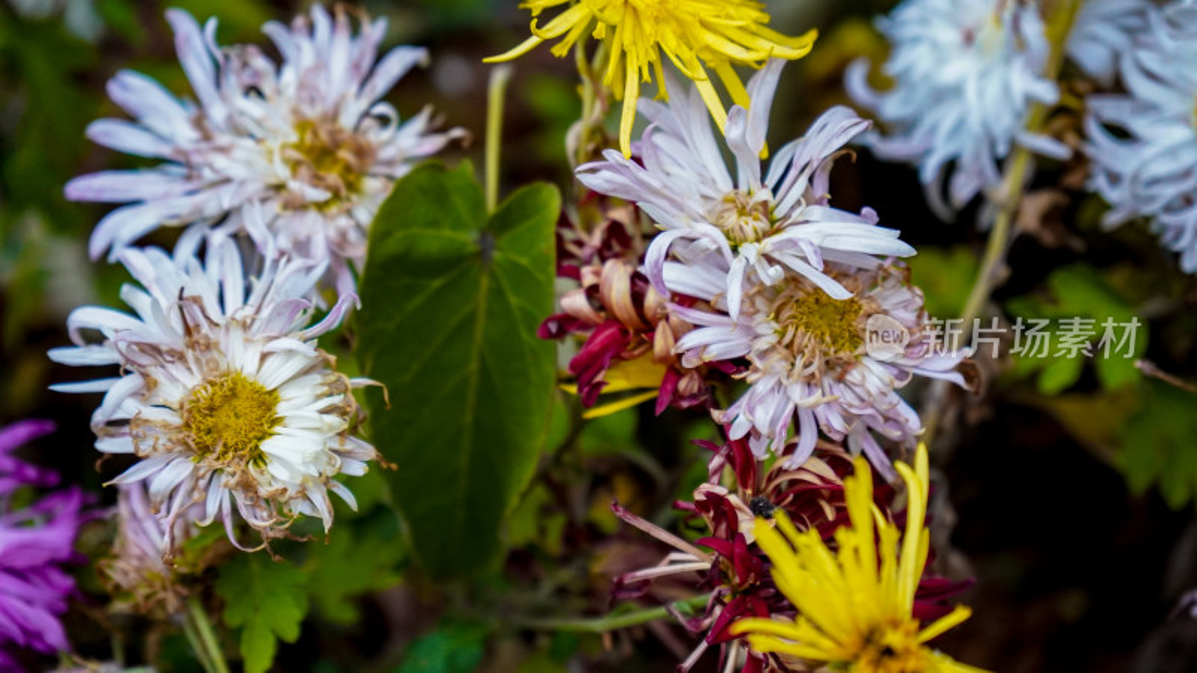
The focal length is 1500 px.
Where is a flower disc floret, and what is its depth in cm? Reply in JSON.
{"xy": [231, 418], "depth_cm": 26.6}
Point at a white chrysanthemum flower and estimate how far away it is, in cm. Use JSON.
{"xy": [745, 201], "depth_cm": 27.0}
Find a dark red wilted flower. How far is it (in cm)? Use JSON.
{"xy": [620, 317], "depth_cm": 27.3}
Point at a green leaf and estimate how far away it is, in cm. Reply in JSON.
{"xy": [460, 358], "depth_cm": 30.8}
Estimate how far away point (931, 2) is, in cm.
36.1
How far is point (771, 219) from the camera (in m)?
0.271
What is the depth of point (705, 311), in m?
0.269
